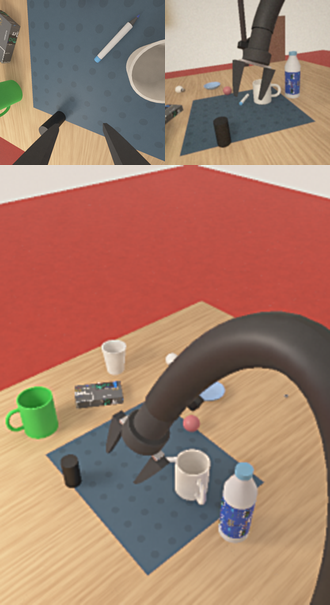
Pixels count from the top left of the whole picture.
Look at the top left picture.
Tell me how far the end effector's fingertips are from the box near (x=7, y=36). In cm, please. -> I estimate 28.1 centimetres.
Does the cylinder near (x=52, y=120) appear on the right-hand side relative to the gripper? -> No
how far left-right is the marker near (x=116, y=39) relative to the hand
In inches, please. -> Looks like 2.4 inches right.
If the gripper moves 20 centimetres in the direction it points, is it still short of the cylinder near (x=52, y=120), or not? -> No
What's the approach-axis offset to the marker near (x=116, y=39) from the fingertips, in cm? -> 1.8 centimetres from the fingertips.
